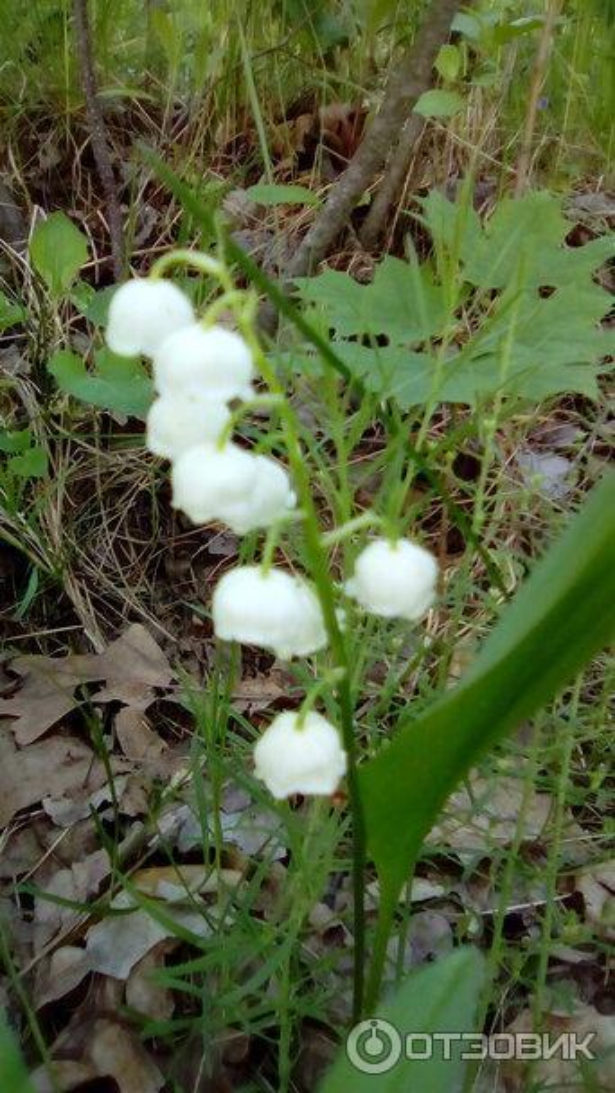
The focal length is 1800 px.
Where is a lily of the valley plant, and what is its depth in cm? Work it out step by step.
Location: (268, 504)
Edges: (166, 256), (360, 1000)
Span in the image = sqrt((360 - 166)^2 + (1000 - 256)^2) = 769 px
Real span: about 10.3 cm
Distance = focal length * real span / span in the image = 1800 * 10.3 / 769 = 24.1 cm
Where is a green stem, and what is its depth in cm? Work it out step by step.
Location: (337, 651)
Edges: (240, 317), (358, 1018)
Span in the image = sqrt((358 - 240)^2 + (1018 - 317)^2) = 711 px
Real span: about 9.7 cm
Distance = focal length * real span / span in the image = 1800 * 9.7 / 711 = 24.6 cm
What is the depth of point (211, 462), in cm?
23.3
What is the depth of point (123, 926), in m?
0.34
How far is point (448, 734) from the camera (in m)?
0.25
